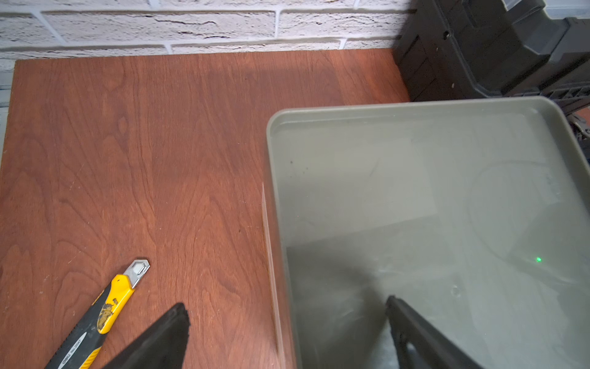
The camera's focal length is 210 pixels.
The left-right offset of the box at (415, 191) with respect to the end effector is 74 mm to the right.
The gripper's vertical error to the box at (415, 191), expressed in its own frame, is 32 mm up.
The along-axis distance from the fingertips to the box at (415, 191) works out to 46 mm.
